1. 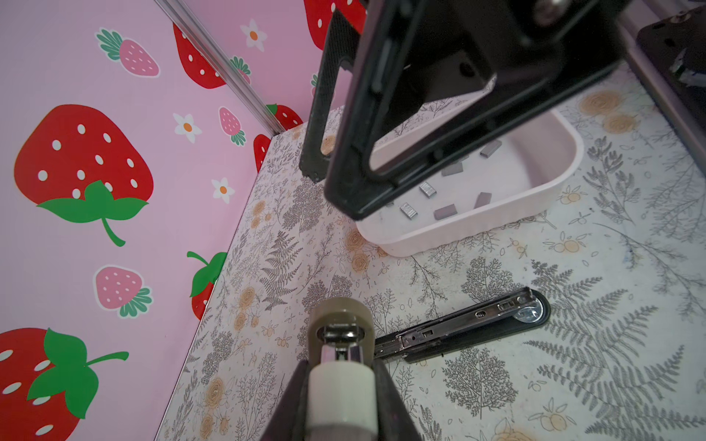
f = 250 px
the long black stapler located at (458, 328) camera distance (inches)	10
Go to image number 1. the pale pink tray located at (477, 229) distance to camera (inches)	12
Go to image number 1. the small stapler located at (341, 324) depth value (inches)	4
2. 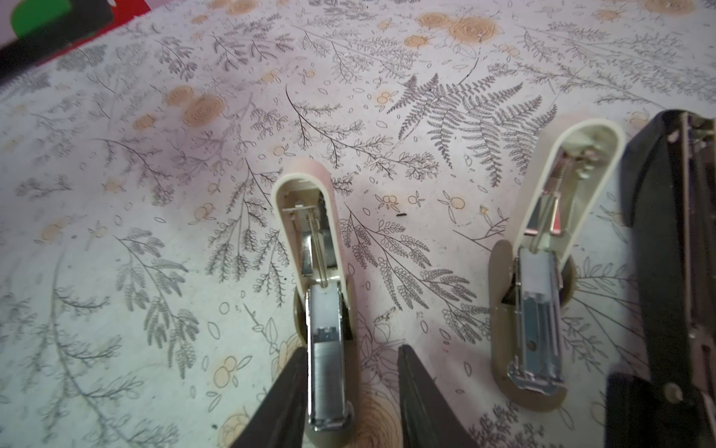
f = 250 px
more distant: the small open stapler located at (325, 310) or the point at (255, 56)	point at (255, 56)
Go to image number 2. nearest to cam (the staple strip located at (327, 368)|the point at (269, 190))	staple strip located at (327, 368)
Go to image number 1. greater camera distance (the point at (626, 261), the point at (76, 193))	point at (76, 193)
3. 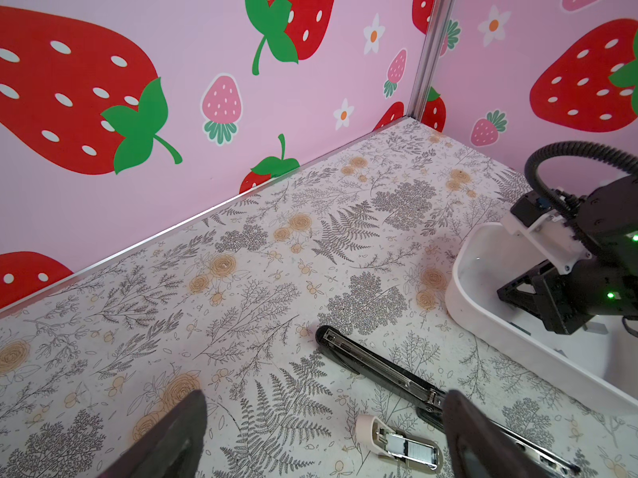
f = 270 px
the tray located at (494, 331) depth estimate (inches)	12
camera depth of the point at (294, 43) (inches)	18
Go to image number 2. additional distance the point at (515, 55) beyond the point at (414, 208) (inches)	2
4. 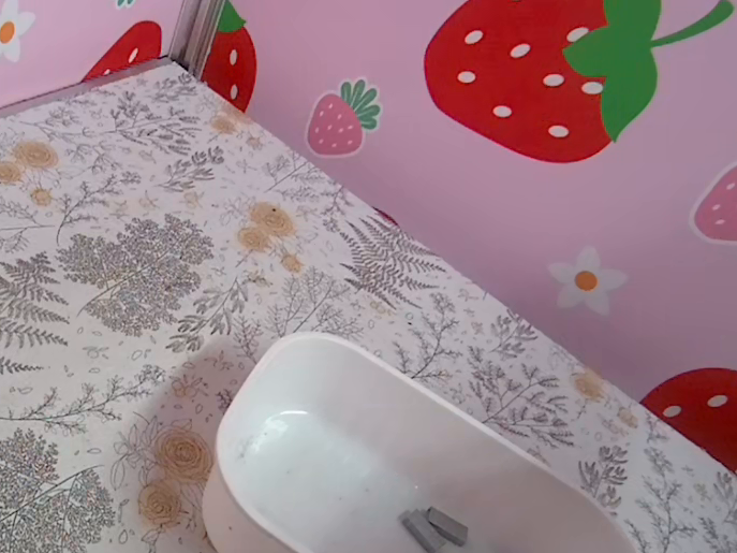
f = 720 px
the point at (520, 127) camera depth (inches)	30
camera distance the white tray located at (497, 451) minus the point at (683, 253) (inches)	-10
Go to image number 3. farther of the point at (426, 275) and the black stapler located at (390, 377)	point at (426, 275)
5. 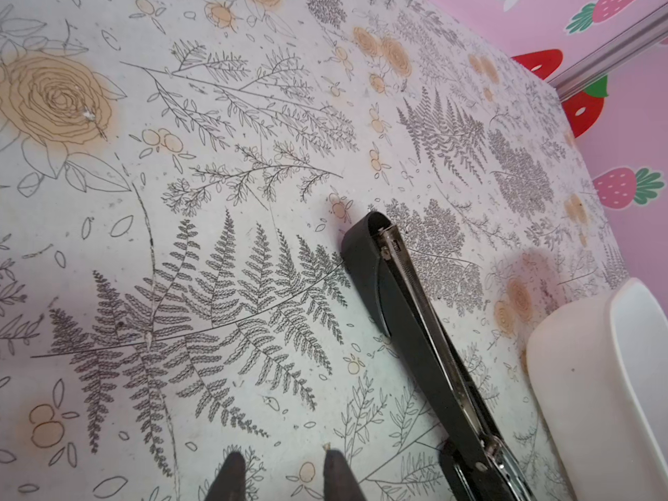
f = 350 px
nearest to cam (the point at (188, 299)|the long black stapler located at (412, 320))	point at (188, 299)
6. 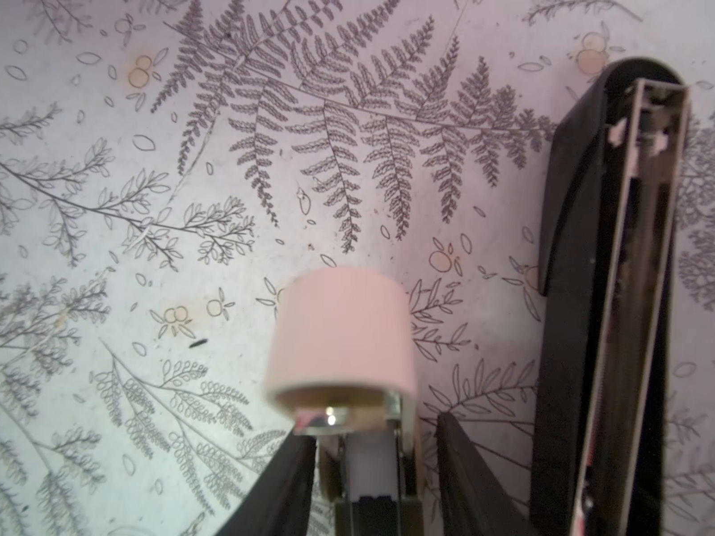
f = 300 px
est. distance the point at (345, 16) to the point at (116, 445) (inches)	7
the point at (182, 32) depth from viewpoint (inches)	5
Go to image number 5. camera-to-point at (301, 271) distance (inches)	8
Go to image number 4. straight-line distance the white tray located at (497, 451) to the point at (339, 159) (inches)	17
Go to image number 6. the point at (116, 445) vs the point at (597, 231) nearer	point at (597, 231)
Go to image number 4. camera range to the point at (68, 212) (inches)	22
